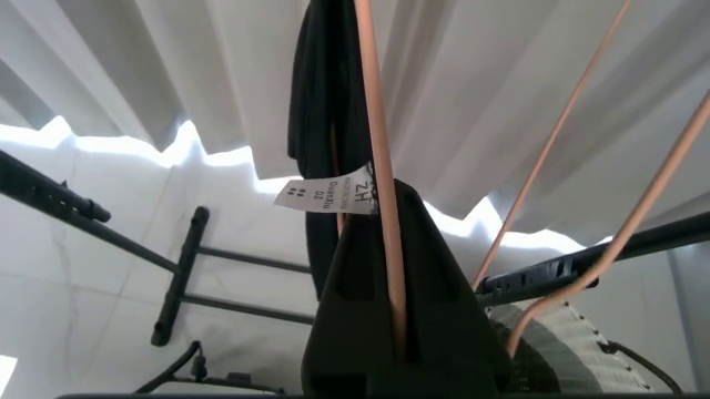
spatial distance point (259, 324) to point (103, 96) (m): 0.74
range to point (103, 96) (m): 0.94
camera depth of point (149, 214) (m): 1.05
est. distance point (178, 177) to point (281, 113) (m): 0.45
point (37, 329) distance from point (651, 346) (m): 1.78
